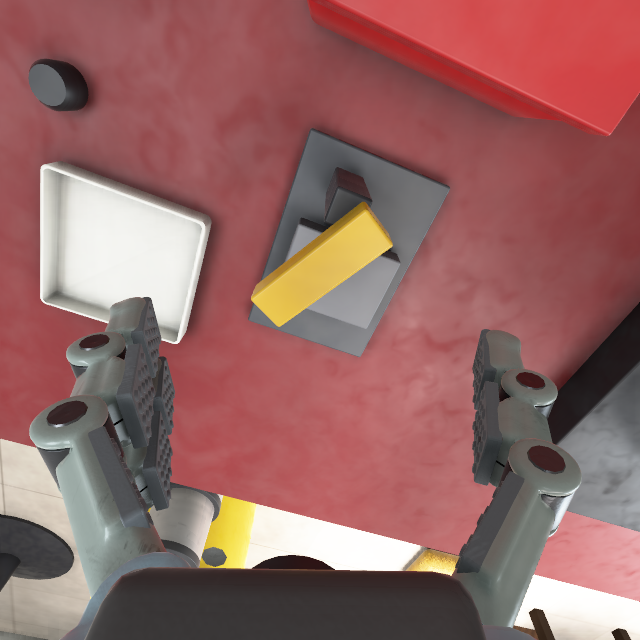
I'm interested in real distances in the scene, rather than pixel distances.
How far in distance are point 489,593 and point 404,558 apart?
2.307 metres

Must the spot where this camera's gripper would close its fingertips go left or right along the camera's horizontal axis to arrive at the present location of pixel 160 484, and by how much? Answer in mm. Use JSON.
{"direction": "left", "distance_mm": 44}

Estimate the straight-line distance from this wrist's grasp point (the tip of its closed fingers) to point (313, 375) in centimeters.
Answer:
27.2

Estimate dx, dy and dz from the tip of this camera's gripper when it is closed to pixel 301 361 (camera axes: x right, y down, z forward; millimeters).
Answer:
(-19, 33, 258)

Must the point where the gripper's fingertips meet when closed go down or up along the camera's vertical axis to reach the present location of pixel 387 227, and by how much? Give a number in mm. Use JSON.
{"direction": "up", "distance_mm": 89}

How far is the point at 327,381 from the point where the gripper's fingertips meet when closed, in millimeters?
277

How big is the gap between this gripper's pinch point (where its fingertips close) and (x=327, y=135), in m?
0.206

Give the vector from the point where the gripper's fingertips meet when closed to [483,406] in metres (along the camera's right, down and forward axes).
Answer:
(0.047, 0.014, -0.037)

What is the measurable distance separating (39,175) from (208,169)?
143 mm

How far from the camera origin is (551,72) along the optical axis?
18.1 centimetres

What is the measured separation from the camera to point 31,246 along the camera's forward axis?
1.138 ft

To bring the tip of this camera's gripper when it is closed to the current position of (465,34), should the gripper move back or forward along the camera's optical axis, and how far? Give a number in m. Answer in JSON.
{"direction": "forward", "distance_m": 0.029}

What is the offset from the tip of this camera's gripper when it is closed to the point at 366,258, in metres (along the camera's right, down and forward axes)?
(0.028, -0.048, 0.080)

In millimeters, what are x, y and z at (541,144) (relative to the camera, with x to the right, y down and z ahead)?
(172, -136, 293)

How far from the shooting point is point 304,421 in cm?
44.7

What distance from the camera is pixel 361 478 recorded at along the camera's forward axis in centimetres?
49.6

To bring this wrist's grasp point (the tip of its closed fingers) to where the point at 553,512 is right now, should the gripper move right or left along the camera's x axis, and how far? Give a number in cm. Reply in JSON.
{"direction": "right", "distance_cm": 5.2}

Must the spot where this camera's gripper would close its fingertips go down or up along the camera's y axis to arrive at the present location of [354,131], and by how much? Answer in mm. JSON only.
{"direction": "up", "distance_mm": 156}

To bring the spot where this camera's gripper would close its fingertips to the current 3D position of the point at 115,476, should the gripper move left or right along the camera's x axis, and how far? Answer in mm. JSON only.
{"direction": "left", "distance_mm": 37}

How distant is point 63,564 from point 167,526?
1917mm
